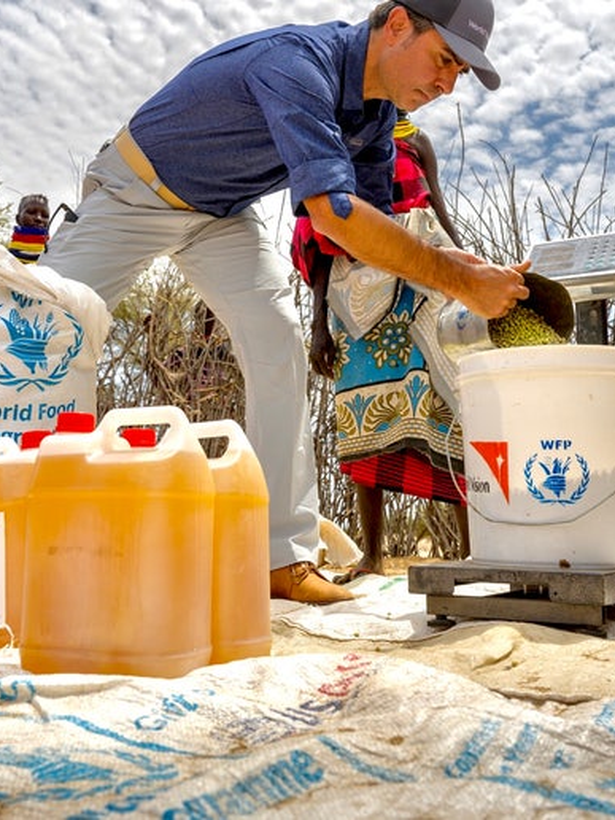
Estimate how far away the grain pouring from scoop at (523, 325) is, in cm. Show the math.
Edges: (491, 343), (565, 338)
True span ~ 18.5 cm
Span in pixels = sqrt((565 - 491)**2 + (343 - 338)**2) = 74 px
Focal length ~ 950 px
Distance = focal length * true span / span in pixels = 950 * 18.5 / 74 = 237.5 cm
